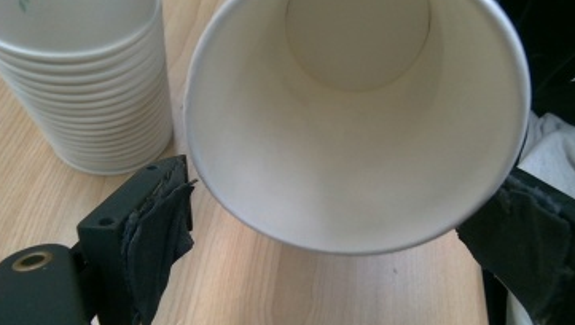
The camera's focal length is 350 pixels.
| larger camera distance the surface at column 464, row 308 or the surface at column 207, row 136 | the surface at column 464, row 308 |
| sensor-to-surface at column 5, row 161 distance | 19.7 centimetres |
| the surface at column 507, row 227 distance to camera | 8.1 centimetres |
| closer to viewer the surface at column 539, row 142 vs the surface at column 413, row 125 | the surface at column 413, row 125 |
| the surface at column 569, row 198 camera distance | 7.4 centimetres |
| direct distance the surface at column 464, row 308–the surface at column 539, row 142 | 14.4 centimetres |
